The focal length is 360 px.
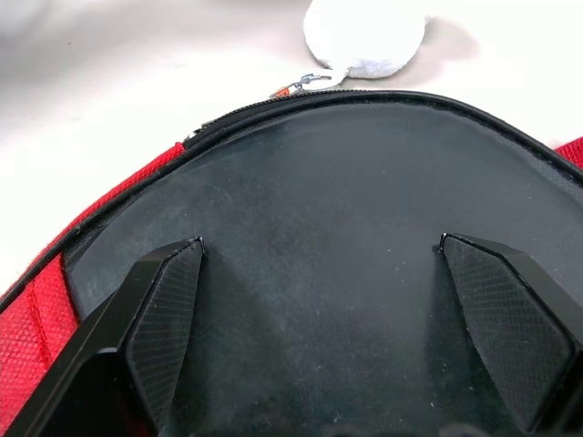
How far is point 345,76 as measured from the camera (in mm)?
160

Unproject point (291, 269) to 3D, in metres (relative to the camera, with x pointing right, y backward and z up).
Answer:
(0.002, -0.101, -0.014)

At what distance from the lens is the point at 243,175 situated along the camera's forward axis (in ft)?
0.38

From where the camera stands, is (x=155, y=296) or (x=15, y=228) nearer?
(x=155, y=296)

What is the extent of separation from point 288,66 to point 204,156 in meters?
0.07

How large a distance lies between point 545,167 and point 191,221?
0.387 ft

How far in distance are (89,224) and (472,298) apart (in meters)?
0.11

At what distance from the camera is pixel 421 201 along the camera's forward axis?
0.11 metres

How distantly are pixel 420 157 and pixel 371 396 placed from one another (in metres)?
0.08

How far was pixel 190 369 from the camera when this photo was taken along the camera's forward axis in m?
0.09

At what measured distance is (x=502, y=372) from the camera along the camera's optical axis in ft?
0.24

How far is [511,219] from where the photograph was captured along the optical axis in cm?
11.0

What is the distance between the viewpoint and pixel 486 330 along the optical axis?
0.08 metres

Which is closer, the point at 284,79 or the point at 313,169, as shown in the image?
the point at 313,169

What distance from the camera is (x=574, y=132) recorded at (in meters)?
0.15

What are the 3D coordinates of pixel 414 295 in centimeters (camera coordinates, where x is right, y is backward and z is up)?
(3.5, -9.8, -2.1)

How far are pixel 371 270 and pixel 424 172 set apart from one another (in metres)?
0.04

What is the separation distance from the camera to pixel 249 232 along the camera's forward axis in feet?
0.35

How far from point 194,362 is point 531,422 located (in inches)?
2.83

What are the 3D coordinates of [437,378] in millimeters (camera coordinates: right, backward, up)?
(37, -87, -39)

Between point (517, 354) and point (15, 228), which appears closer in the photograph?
point (517, 354)

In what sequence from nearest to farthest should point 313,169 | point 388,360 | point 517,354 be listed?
point 517,354 < point 388,360 < point 313,169

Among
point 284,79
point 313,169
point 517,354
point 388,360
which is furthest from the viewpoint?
point 284,79
